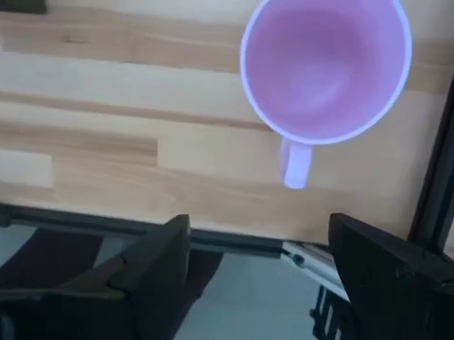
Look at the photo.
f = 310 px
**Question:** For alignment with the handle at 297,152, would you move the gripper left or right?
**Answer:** Right.

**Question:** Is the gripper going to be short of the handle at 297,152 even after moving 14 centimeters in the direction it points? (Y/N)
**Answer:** N.

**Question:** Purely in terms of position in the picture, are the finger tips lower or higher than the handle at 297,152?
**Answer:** Lower.

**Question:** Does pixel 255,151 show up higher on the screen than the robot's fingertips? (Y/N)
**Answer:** Y.

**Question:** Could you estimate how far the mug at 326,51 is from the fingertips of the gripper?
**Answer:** Roughly 180 millimeters.

